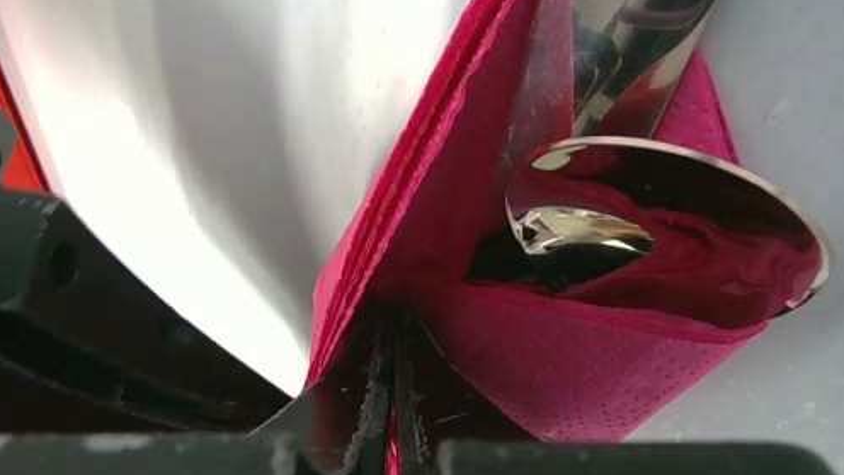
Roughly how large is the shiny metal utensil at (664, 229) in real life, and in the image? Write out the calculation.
Actual size ~ 4.2 cm
Opposite edges: (508, 201), (831, 260)
Size in pixels = sqrt((831 - 508)**2 + (260 - 201)**2) = 328 px
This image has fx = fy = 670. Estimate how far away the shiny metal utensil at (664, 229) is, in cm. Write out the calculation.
Depth = focal length * actual size / size in pixels = 670 * 4.2 / 328 = 8.6 cm
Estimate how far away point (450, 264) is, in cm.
12.0
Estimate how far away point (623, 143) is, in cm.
8.1
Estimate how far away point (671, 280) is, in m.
0.092
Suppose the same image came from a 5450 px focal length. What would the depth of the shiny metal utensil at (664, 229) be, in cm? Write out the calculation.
Depth = focal length * actual size / size in pixels = 5450 * 4.2 / 328 = 69.8 cm
